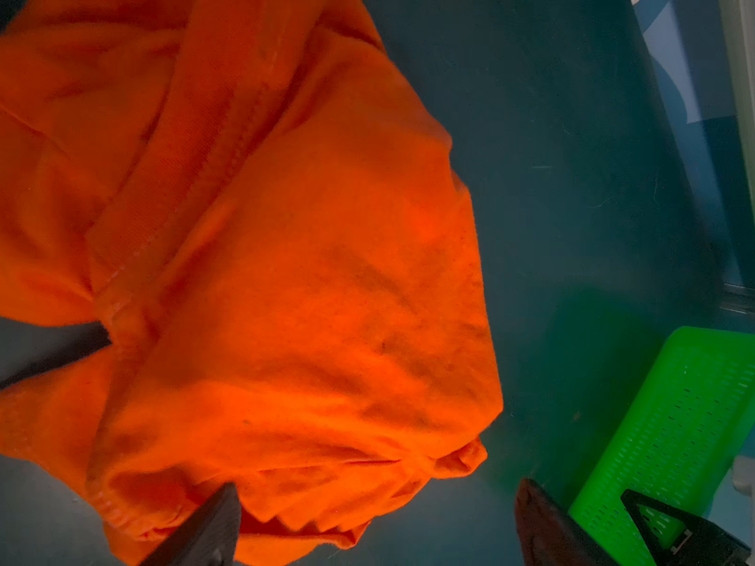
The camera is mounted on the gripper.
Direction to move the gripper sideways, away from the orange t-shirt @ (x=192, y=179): right.
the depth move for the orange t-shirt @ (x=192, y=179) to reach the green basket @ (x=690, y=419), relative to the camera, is farther
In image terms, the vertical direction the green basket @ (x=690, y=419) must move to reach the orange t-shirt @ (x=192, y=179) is up.
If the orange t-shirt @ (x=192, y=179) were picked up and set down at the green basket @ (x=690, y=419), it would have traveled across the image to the right.
